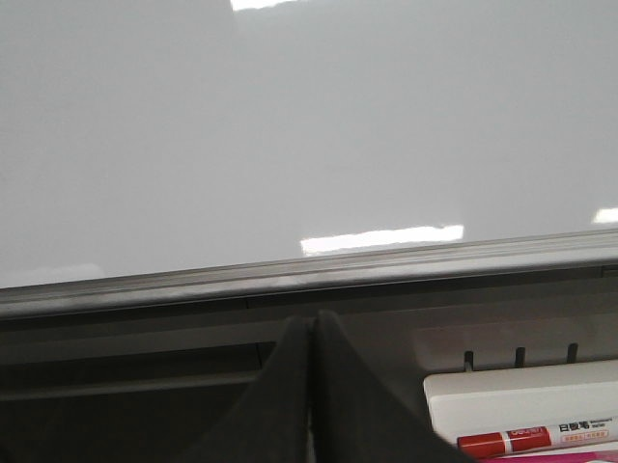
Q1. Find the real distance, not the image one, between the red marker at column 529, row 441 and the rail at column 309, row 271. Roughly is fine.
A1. 201 mm

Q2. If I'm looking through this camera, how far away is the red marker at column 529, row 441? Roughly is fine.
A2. 336 mm

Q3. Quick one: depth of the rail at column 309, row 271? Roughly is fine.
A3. 302 mm

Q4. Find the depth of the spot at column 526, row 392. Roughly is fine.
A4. 372 mm

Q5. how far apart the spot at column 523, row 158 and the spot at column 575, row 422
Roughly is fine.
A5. 199 mm

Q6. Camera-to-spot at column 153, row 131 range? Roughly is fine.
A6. 326 mm

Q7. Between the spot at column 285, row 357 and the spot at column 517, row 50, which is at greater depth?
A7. The spot at column 517, row 50

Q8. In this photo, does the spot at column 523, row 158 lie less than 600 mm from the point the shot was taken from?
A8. Yes

